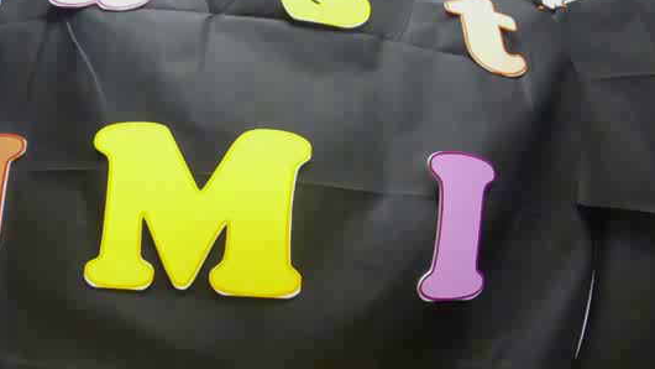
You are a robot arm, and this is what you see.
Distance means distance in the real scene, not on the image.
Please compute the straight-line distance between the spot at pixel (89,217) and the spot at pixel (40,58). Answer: Approximately 14.1 in.
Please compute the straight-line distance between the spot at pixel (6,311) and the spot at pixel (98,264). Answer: Approximately 7.4 in.
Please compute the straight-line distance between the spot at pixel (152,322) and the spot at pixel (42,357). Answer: Approximately 8.0 in.
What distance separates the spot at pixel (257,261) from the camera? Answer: 22.2 in from the camera.
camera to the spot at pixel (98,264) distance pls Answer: 19.4 in.
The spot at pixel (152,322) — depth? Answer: 19.6 in or so.
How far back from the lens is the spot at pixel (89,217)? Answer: About 19.9 in.
